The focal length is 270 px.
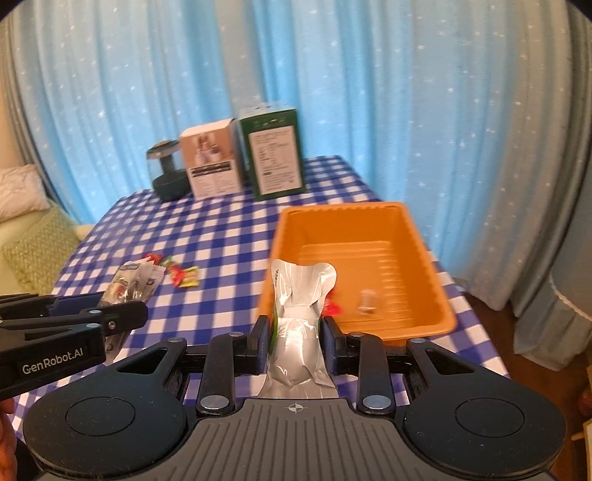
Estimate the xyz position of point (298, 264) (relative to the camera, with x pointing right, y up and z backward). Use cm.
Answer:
(0.6, -1.3, -45.5)

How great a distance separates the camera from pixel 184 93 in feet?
2.61

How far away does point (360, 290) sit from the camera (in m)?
0.40

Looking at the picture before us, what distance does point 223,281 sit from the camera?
1.471 ft

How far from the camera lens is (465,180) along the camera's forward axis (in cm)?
85.8

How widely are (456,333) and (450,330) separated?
8.3 centimetres

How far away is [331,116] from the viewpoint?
79.0 centimetres

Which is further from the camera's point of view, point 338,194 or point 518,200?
point 518,200

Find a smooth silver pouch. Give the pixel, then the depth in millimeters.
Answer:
(300, 296), 146 millimeters

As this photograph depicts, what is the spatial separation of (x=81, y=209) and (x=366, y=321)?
63.89 inches

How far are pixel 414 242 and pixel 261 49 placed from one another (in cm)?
74.3

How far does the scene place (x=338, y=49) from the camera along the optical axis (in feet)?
2.10

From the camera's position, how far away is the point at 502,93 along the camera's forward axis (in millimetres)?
630

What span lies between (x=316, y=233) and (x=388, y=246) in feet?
0.42

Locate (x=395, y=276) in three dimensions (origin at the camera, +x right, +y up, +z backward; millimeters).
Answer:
(154, -31, -407)

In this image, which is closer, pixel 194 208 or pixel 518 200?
pixel 194 208

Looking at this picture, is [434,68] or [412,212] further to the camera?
[412,212]

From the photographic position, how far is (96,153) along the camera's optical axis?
1004 mm
